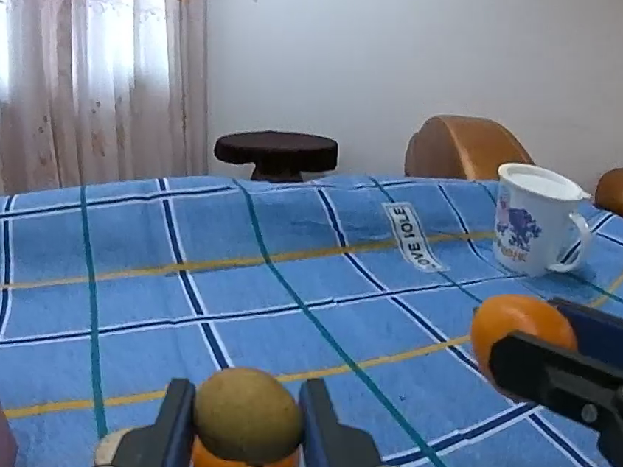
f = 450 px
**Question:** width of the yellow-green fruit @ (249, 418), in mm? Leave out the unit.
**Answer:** 26

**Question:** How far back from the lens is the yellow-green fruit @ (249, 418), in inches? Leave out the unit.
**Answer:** 4.0

